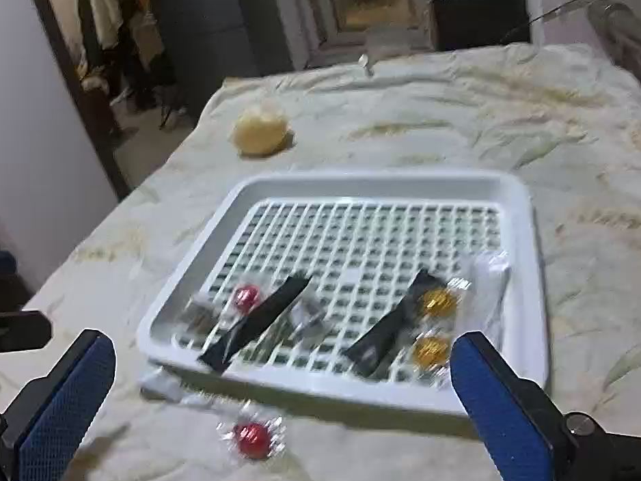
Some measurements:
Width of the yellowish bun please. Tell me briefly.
3.3 in
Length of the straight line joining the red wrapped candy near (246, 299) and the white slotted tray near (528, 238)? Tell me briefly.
9.6 in
